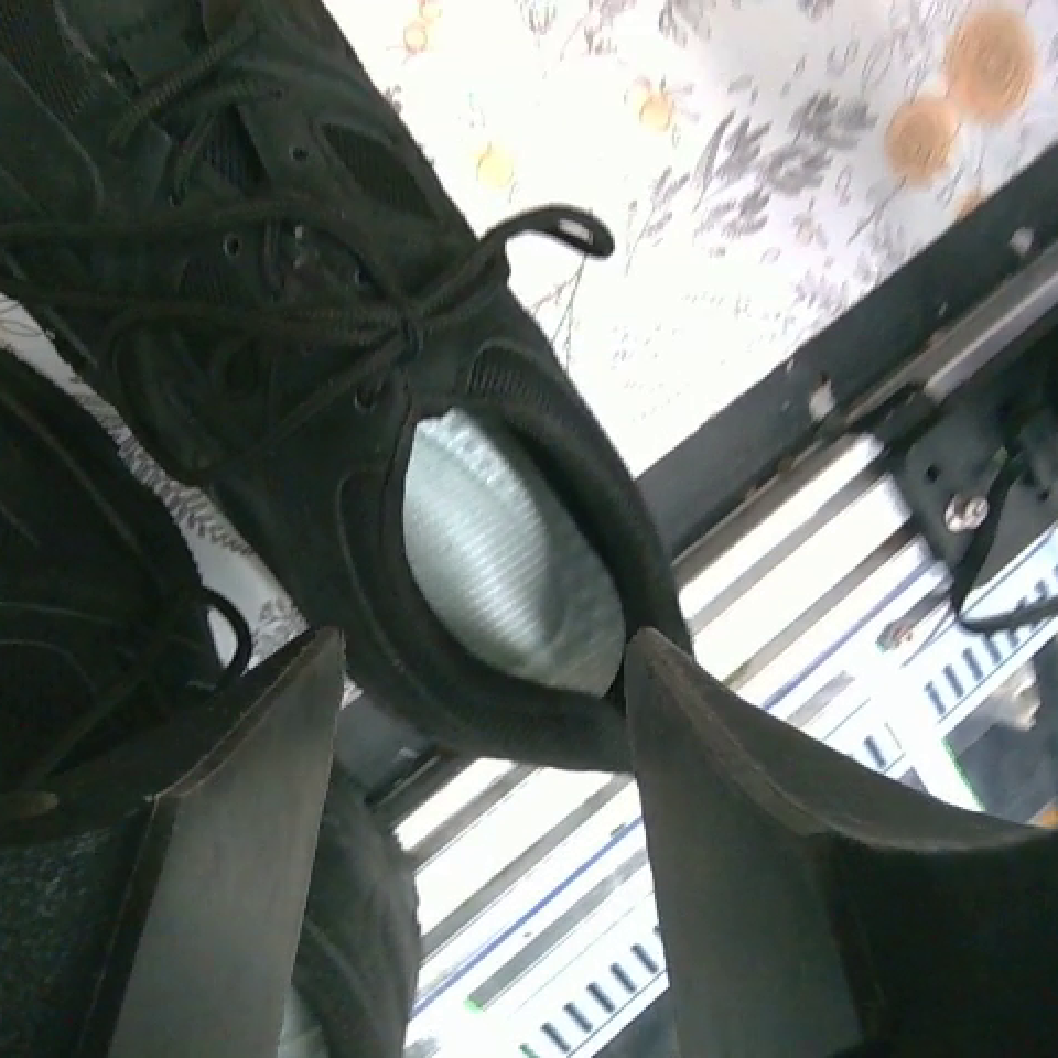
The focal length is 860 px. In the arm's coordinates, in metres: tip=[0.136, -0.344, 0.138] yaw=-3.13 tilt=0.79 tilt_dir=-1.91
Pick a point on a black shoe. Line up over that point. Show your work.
Black shoe: at (184, 177)
Going straight down, the gripper lands at: (427, 604)
Gap right in the picture ≈ -0.045 m
Gap up in the picture ≈ 0.088 m
Picture right, in the arm's axes = (cos(yaw), sin(yaw)) = (cos(-3.13), sin(-3.13)) = (-1.000, -0.012)
Picture up, in the arm's axes = (-sin(yaw), cos(yaw)) = (0.012, -1.000)
Move = gap right * picture right + gap up * picture up = -0.045 * (-1.000, -0.012) + 0.088 * (0.012, -1.000) = (0.046, -0.087) m
New position = tip + move = (0.136, -0.344) + (0.046, -0.087) = (0.182, -0.431) m
Length of the move = sqrt(0.046^2 + (-0.087)^2) = 0.098 m
Lined up before the move (within 0.02 m)? 0.098 >= 0.02, so no
